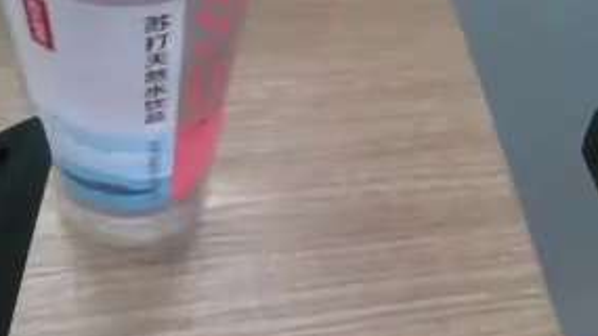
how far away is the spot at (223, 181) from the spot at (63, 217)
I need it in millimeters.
66 millimetres
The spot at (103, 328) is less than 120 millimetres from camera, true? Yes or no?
no
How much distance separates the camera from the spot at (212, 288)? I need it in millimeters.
268 millimetres
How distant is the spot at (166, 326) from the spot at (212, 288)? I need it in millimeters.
23 millimetres
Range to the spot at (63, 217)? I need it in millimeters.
263 millimetres
